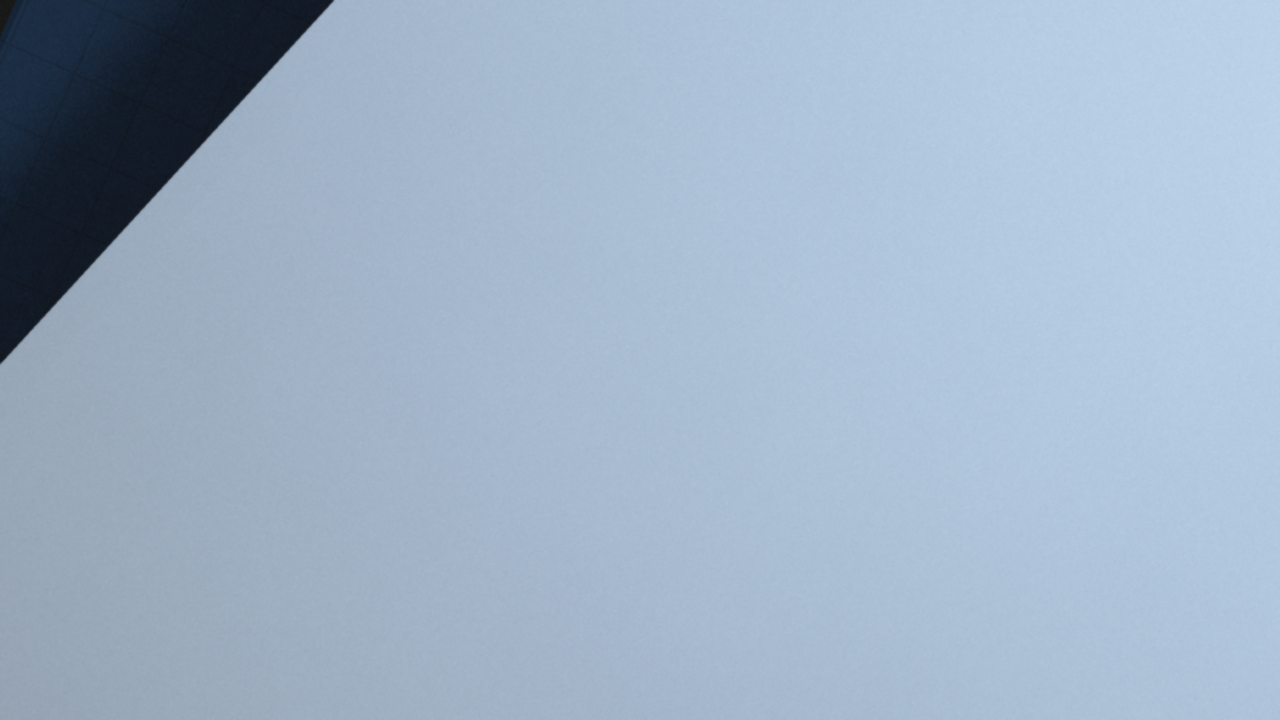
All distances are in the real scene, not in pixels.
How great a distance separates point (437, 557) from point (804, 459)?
4.0 centimetres

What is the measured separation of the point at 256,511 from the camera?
1.063ft

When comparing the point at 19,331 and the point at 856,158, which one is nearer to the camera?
the point at 856,158

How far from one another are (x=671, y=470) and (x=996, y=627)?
0.126 ft

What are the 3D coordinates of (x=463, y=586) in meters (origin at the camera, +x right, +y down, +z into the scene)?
(-0.019, 0.024, 0.324)

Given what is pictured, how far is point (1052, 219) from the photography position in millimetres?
323

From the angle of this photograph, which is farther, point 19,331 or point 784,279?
point 19,331

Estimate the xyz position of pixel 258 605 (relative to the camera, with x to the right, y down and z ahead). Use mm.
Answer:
(-41, 26, 324)

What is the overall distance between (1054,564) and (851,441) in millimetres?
25

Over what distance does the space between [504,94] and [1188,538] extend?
0.087m

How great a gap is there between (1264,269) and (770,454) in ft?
0.184

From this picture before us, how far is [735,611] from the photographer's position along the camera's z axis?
32.4 cm

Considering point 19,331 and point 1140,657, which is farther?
point 19,331

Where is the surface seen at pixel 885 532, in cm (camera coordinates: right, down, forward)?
(2.6, 1.8, 32.4)

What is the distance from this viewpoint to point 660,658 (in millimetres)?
325

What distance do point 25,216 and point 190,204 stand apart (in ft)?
1.486

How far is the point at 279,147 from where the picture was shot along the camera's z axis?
32.3cm

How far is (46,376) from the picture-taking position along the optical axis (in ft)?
1.062

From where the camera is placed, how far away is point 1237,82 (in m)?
0.323

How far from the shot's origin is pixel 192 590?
1.064ft

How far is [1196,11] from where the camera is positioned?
32.2 cm
